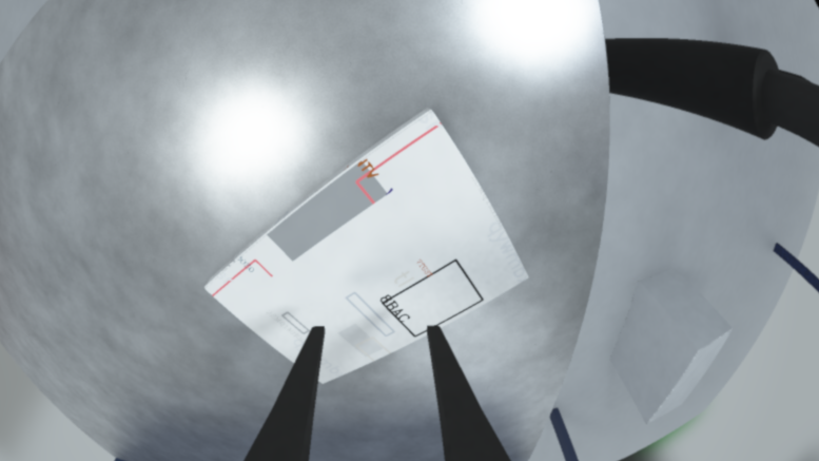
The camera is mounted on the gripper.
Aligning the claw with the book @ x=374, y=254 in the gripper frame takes 0.1 cm to the left and 2.2 cm up.
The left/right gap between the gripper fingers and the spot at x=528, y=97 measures 8.4 cm to the right.
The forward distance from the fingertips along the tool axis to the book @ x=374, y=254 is 3.8 cm.
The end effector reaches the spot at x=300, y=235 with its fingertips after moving 4.3 cm to the left, 3.5 cm up and 3.8 cm forward.
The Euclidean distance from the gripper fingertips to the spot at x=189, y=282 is 15.0 cm.
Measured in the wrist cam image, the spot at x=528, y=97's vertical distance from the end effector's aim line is 11.6 cm up.
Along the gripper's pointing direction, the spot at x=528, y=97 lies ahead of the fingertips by 5.0 cm.
